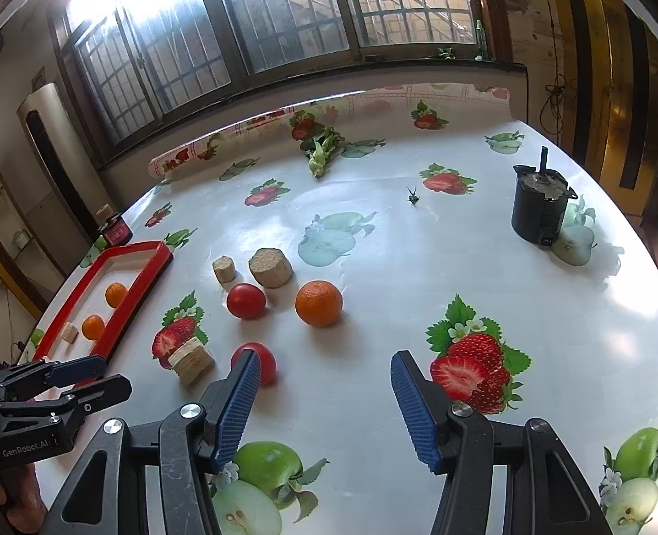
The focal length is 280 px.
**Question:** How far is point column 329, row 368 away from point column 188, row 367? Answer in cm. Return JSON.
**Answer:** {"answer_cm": 11.3}

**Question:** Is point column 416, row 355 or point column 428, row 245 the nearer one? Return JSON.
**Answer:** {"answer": "point column 416, row 355"}

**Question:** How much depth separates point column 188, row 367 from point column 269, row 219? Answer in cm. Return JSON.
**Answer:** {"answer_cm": 16.5}

